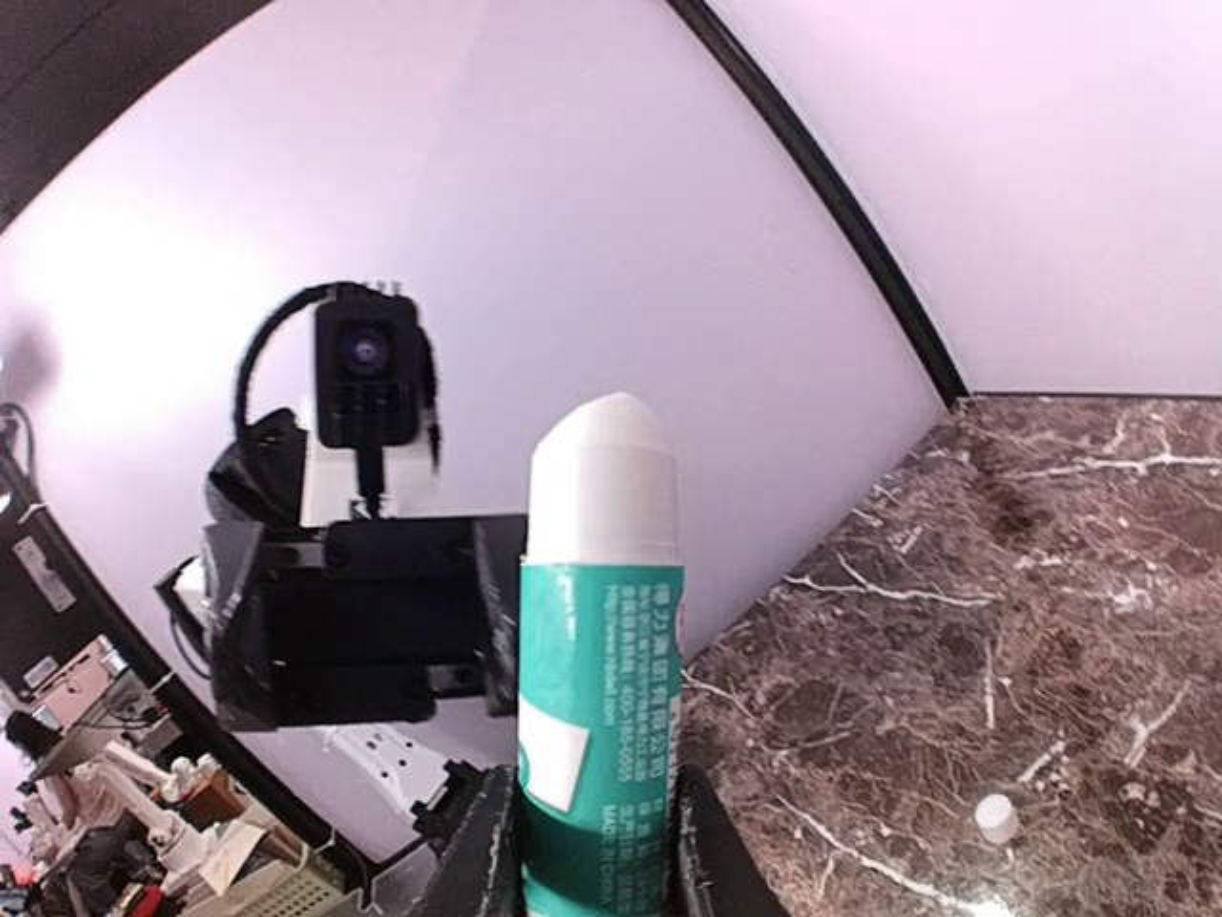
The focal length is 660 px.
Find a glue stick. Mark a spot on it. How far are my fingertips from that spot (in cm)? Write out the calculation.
Where the fingertips would meet: at (595, 792), depth ≈ 9.4 cm
Glue stick: at (600, 631), depth ≈ 7.9 cm
Forward = object depth - fingertip depth = 7.9 - 9.4 = -1.5 cm
Right of the fingertips ≈ 0.1 cm
Down from the fingertips ≈ -3.1 cm
Distance = sqrt(forward^2 + right^2 + down^2) = sqrt((-1.5)^2 + 0.1^2 + (-3.1)^2) = 3.4 cm
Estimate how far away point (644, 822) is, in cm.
7.6
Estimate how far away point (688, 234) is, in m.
0.73
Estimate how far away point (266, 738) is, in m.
0.66
